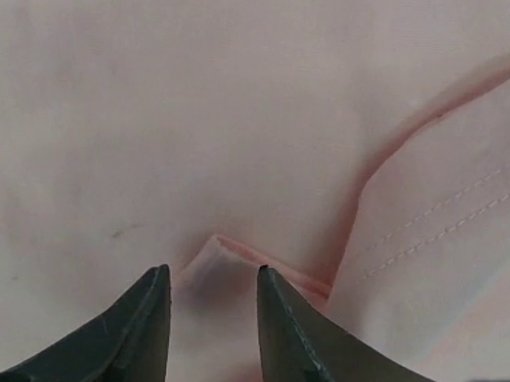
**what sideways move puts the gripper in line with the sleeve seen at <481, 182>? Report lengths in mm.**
right by 79 mm

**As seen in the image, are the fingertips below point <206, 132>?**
yes

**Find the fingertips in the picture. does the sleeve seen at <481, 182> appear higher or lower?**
higher

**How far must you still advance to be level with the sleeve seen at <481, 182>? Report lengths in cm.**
2.8 cm

